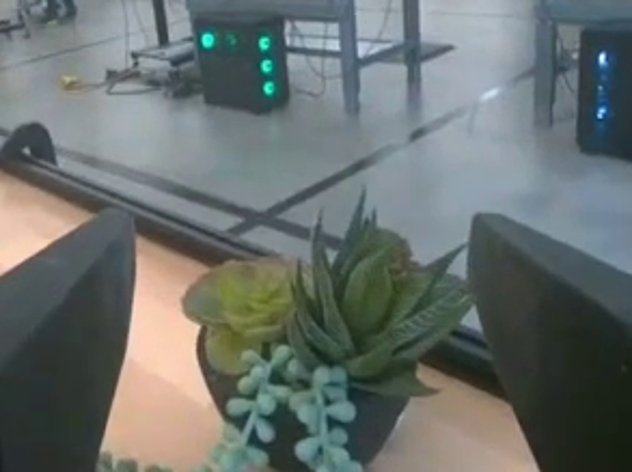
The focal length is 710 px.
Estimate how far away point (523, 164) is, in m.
2.588
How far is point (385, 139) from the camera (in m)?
3.014
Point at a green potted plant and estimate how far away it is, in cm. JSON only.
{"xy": [320, 328], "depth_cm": 28.0}
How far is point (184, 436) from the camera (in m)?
0.346
